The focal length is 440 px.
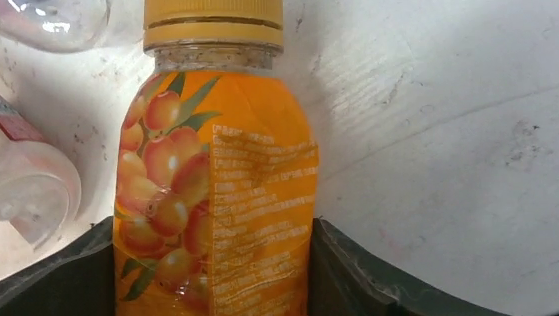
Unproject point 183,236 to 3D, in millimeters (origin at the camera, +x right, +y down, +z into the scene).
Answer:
(-22, 18, 98)

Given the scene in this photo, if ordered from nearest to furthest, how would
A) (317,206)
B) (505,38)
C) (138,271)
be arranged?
(138,271), (505,38), (317,206)

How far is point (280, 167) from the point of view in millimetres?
109

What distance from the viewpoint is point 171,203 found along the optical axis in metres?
0.098

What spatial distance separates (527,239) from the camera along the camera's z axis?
0.450 feet

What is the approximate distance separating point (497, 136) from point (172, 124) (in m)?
0.096

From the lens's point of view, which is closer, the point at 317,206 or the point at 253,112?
the point at 253,112

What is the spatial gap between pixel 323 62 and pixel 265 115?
0.165 ft

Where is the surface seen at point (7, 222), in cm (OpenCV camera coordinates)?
(-10.2, 2.4, 15.0)

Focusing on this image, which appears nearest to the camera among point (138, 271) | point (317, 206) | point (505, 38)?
point (138, 271)

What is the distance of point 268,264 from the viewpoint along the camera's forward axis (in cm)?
10.7

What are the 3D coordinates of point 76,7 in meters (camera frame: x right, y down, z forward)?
(-0.060, -0.044, 0.122)

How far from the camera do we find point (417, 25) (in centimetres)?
13.9

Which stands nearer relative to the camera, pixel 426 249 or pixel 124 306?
pixel 124 306

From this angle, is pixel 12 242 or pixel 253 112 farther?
pixel 12 242

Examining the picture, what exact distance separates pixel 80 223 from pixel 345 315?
0.453 ft

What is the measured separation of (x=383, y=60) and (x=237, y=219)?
0.074 m

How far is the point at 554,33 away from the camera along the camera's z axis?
12.9cm

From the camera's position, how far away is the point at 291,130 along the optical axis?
4.41 inches

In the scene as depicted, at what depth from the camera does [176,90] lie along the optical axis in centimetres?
10.2

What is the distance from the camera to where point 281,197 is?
110mm

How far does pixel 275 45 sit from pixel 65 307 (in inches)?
3.14
